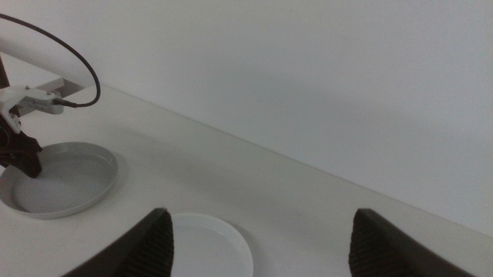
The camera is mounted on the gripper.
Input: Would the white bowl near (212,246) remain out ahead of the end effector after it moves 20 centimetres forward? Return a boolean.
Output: true
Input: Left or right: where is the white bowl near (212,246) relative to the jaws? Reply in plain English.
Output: Should be left.
